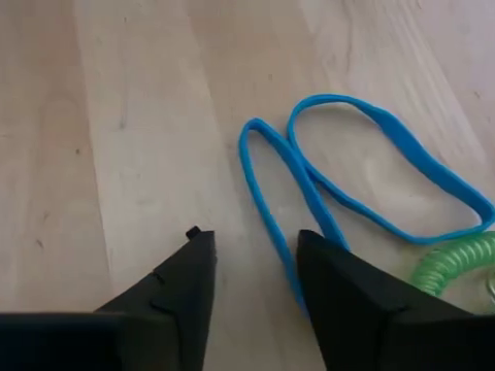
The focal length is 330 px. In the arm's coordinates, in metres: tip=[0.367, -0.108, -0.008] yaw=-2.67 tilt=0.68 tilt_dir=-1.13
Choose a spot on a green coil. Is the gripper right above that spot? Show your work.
Green coil: at (473, 270)
Spot straight below the gripper: (254, 243)
Error right in the image ≈ 0.065 m
Error up in the image ≈ -0.009 m
Image right, in the arm's axes = (cos(yaw), sin(yaw)) = (cos(-2.67), sin(-2.67)) = (-0.891, -0.454)
Image up, in the arm's axes = (-sin(yaw), cos(yaw)) = (0.454, -0.891)
Move = error right * image right + error up * image up = 0.065 * (-0.891, -0.454) + (-0.009) * (0.454, -0.891) = (-0.062, -0.021) m
New position = tip + move = (0.367, -0.108) + (-0.062, -0.021) = (0.305, -0.129) m
Distance to move = sqrt((-0.062)^2 + (-0.021)^2) = 0.065 m
Lined up (within 0.02 m)? 0.065 >= 0.02, so no
